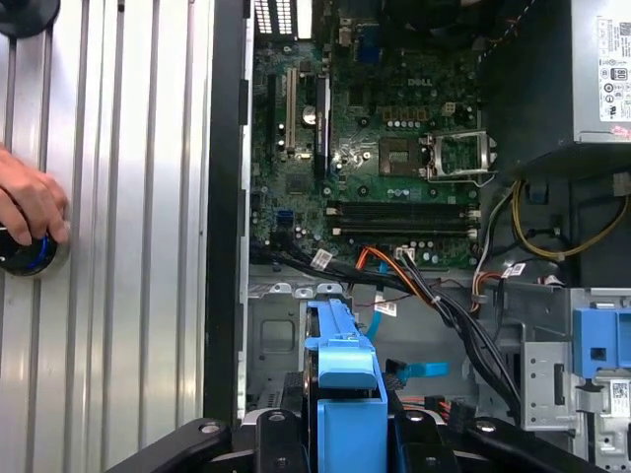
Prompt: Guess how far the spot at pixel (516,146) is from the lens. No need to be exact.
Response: The camera is 359 mm from the spot at pixel (516,146).

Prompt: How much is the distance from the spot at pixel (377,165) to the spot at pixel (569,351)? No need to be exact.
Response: My estimate is 243 mm.

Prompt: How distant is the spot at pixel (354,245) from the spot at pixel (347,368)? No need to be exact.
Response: 295 mm or so.

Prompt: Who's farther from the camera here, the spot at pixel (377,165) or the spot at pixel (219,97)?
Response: The spot at pixel (377,165) is the more distant one.

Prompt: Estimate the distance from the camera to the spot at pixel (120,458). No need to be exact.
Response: Approximately 416 mm.

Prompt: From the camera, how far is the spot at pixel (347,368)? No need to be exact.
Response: Roughly 116 mm.

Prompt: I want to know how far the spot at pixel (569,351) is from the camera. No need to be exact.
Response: It's 269 mm away.

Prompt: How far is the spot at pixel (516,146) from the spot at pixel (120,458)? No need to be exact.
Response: Looks like 512 mm.

